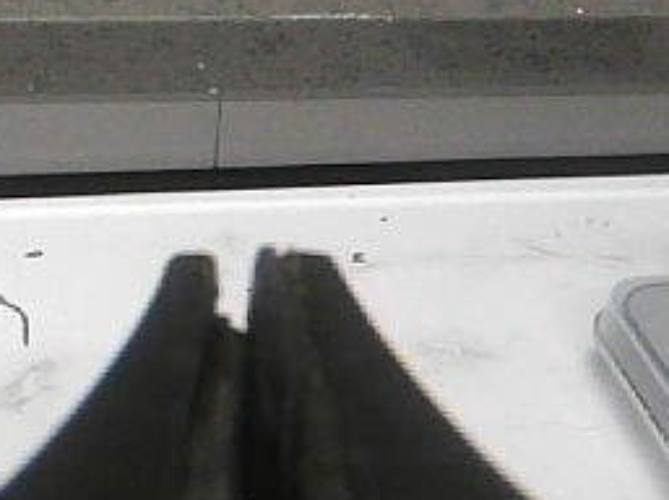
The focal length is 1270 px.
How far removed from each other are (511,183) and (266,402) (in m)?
0.56

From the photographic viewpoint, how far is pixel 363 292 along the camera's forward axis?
1.868 feet

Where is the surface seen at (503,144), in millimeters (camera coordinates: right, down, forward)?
(85, -53, 651)

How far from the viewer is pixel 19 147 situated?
592 millimetres

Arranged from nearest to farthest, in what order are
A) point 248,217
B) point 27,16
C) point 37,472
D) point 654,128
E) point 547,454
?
point 37,472, point 547,454, point 27,16, point 248,217, point 654,128

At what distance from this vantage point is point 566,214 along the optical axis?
2.087 ft

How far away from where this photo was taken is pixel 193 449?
0.284 ft

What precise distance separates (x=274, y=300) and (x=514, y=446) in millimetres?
403

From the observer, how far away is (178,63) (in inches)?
22.72

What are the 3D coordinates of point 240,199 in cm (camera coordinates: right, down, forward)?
(-4.5, -2.4, 61.8)

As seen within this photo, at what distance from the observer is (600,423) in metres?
0.52

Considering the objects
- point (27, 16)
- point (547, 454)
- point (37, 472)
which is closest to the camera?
point (37, 472)

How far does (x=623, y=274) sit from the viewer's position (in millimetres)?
599

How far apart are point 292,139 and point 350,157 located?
0.107 feet

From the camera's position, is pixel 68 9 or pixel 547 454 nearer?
pixel 547 454

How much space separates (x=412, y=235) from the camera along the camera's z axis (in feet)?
2.00

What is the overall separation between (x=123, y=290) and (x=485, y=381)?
0.16m

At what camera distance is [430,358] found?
1.768 ft

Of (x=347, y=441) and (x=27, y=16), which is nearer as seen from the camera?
(x=347, y=441)

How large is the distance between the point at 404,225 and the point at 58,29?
0.19 metres

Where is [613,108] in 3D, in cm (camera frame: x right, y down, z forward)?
(14.0, -7.2, 65.0)

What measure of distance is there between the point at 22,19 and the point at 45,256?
10.6 centimetres
